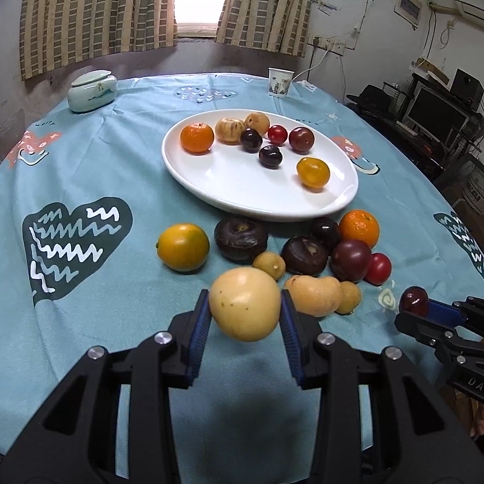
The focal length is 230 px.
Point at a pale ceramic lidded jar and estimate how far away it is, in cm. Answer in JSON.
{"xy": [91, 91], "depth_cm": 36.0}
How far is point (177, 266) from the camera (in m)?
0.171
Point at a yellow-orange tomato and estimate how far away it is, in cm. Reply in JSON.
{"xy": [313, 171], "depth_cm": 25.4}
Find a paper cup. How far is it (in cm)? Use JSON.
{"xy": [280, 82], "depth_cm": 52.3}
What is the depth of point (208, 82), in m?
0.558
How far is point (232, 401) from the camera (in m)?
0.122
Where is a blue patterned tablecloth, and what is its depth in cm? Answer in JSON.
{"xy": [57, 279], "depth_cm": 15.4}
